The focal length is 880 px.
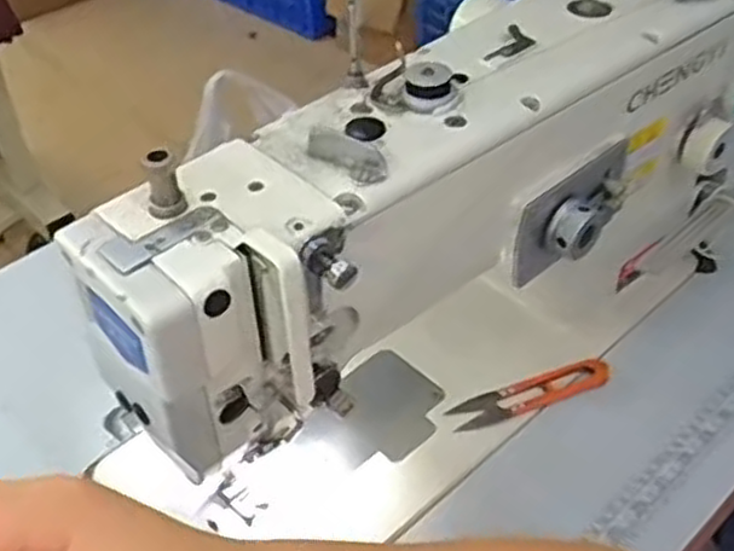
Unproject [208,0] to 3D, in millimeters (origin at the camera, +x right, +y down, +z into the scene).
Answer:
(-512, -889, 2806)

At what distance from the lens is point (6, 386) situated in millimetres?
592

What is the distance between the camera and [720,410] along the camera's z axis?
609mm

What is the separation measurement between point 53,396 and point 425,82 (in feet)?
1.09

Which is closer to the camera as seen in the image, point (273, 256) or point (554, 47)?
point (273, 256)

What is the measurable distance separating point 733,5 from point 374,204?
323 mm

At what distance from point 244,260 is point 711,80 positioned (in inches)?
14.60

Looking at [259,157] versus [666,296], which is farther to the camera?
[666,296]

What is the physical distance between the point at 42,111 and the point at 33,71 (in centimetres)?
9.6

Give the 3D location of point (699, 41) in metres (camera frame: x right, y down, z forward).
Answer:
(0.216, -0.152, 0.563)

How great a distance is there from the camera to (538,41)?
0.53 m

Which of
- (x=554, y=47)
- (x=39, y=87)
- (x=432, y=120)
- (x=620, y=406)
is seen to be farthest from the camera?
(x=39, y=87)

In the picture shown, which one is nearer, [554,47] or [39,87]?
[554,47]

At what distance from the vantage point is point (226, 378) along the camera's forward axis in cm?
42.3

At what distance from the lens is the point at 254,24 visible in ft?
8.81

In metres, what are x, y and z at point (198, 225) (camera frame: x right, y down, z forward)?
(-0.077, -0.023, 0.401)

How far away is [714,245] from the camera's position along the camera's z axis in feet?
2.28

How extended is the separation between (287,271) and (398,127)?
0.410 ft

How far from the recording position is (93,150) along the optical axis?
84.90 inches

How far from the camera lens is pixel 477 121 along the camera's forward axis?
0.46m

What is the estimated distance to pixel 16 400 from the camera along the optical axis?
0.59 meters

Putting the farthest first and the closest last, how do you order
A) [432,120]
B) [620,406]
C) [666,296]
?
1. [666,296]
2. [620,406]
3. [432,120]

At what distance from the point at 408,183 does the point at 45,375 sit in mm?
307
